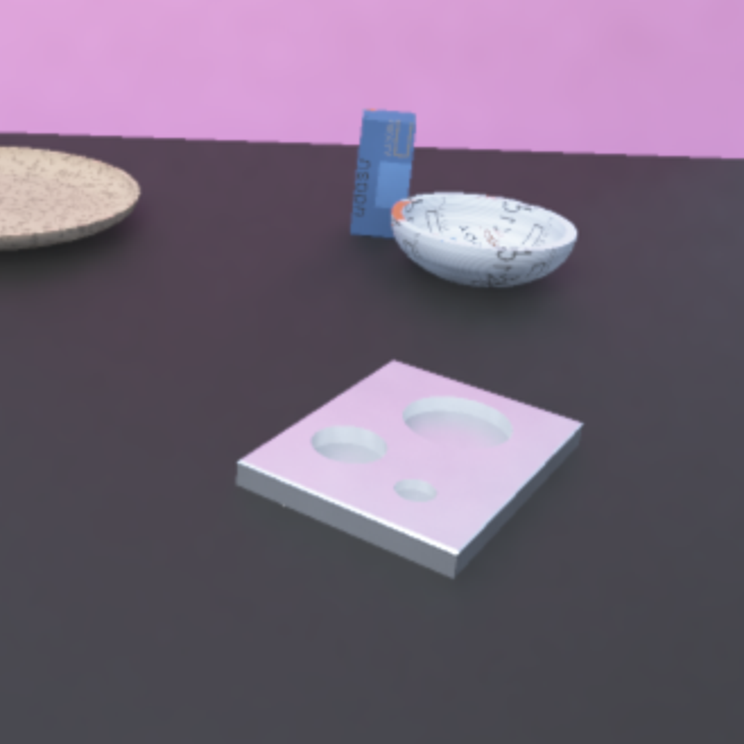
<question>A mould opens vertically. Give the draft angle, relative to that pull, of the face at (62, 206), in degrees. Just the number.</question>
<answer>90</answer>
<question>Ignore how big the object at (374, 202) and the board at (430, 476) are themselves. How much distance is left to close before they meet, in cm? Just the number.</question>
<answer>17</answer>
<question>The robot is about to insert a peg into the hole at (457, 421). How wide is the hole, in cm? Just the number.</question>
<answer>4</answer>
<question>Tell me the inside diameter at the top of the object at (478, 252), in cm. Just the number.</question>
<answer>8</answer>
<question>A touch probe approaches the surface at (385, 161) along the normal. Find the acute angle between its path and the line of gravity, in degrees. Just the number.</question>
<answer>90</answer>
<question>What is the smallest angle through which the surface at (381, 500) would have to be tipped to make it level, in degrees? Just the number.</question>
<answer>1</answer>
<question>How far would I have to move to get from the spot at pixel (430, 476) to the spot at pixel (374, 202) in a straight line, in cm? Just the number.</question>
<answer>26</answer>
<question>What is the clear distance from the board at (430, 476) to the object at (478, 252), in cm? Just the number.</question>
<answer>10</answer>
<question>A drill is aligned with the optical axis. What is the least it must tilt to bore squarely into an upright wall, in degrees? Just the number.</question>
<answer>25</answer>
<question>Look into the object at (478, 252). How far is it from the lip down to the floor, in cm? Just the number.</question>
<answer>2</answer>
